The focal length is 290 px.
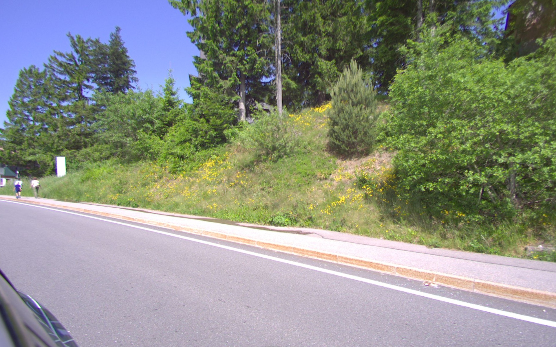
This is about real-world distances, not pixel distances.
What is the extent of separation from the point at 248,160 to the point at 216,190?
2.31 meters

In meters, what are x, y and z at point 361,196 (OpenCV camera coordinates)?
(2.87, 0.76, 9.47)

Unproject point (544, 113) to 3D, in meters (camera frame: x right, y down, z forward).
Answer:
(5.30, -1.13, 5.65)

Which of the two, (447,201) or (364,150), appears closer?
(447,201)

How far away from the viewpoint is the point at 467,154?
6.18m

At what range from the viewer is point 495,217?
268 inches

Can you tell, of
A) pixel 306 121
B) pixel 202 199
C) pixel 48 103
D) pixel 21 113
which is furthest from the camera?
pixel 48 103

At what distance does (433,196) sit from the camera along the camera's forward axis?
305 inches

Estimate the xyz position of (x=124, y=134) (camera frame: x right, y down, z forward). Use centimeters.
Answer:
(-1125, -281, 2180)

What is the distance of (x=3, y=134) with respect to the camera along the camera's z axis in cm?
4287

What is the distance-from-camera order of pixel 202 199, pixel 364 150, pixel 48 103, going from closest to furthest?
pixel 364 150 < pixel 202 199 < pixel 48 103

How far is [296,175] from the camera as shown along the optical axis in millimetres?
12145

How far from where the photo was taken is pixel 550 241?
5.63m

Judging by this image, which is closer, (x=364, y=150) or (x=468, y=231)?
(x=468, y=231)

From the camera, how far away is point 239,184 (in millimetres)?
12803

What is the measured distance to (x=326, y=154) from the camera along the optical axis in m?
12.7

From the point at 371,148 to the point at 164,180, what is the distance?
38.8 feet

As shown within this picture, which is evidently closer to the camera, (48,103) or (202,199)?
(202,199)

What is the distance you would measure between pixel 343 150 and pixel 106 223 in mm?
9530

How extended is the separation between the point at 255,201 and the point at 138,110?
589 inches

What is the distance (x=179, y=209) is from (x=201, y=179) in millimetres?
2352

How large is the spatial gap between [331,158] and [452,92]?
6.40 meters

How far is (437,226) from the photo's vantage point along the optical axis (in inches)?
283
